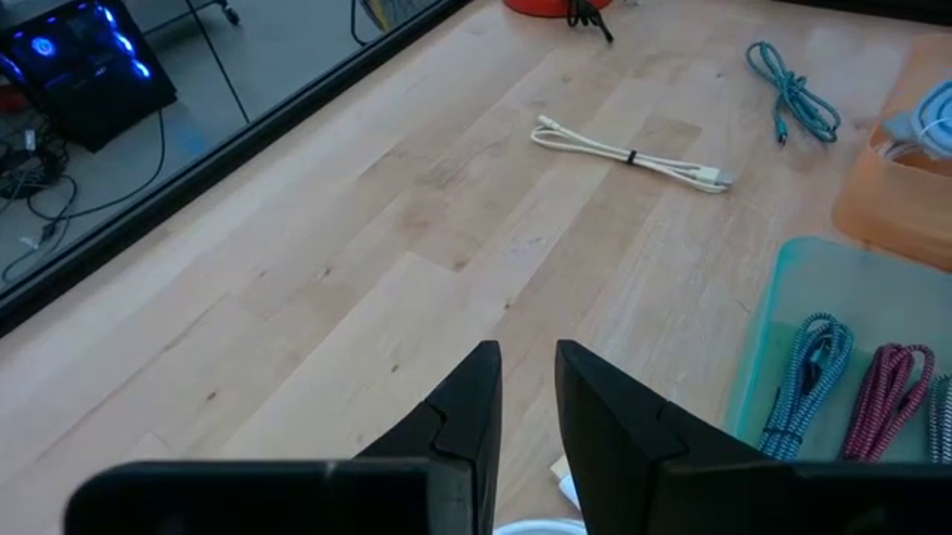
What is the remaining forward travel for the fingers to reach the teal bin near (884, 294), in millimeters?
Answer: 194 millimeters.
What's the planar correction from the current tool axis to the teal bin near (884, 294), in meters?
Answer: It's 0.255 meters to the right and 0.065 meters down in the gripper's frame.
